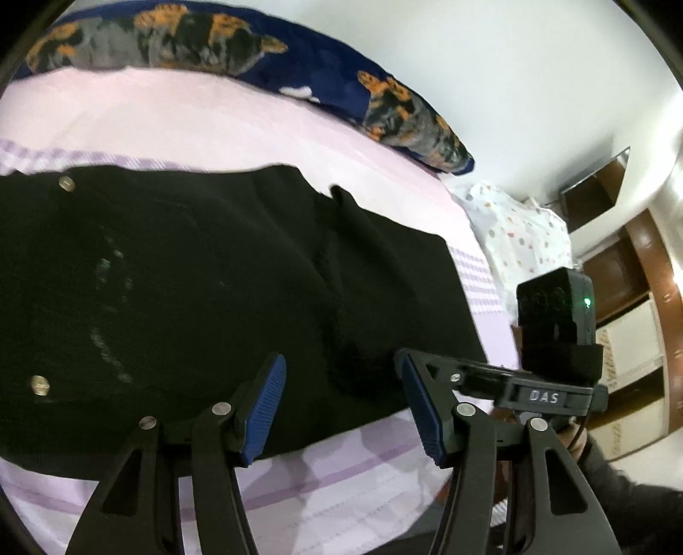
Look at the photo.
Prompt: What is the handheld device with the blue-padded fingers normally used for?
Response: It is used for gripping and picking up objects.

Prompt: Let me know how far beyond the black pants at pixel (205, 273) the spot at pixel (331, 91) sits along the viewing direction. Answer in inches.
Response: Just about 7.2 inches.

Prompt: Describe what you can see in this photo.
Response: A black garment with metal buttons or snaps is spread out beneath a gripper with blue-padded fingers. Behind it is a rolled or folded navy fabric with an orange and grey print. To the right, another gripper marked DAS is visible, with a white patterned cloth and brown shelving beyond it.

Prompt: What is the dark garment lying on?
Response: It is lying on a pale pink and lilac sheet with checked and striped areas, which looks like bedding.

